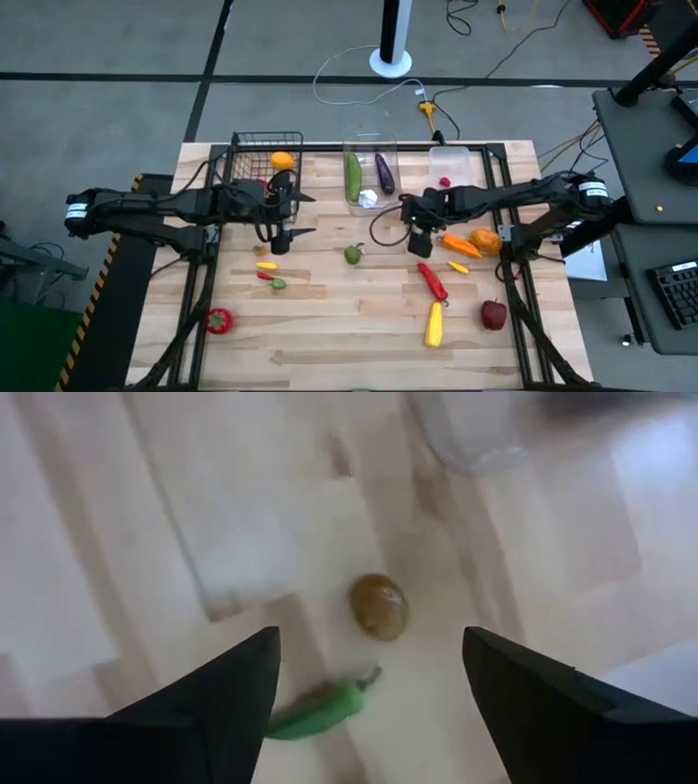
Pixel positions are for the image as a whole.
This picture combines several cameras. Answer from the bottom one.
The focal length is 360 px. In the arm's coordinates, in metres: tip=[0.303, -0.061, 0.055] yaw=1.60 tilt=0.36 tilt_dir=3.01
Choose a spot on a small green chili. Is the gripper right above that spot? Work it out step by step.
Small green chili: at (322, 709)
Spot straight below the gripper: (363, 628)
Error right in the image: about -0.018 m
Error up in the image: about -0.037 m
Image right, in the arm's axes = (cos(yaw), sin(yaw)) = (cos(1.60), sin(1.60)) = (-0.029, 1.000)
Image up, in the arm's axes = (-sin(yaw), cos(yaw)) = (-1.000, -0.029)
Move = error right * image right + error up * image up = -0.018 * (-0.029, 1.000) + (-0.037) * (-1.000, -0.029) = (0.038, -0.017) m
Target = tip + move = (0.303, -0.061) + (0.038, -0.017) = (0.341, -0.078) m
Distance to move = sqrt(0.038^2 + (-0.017)^2) = 0.042 m
Lined up (within 0.02 m)? 0.042 >= 0.02, so no
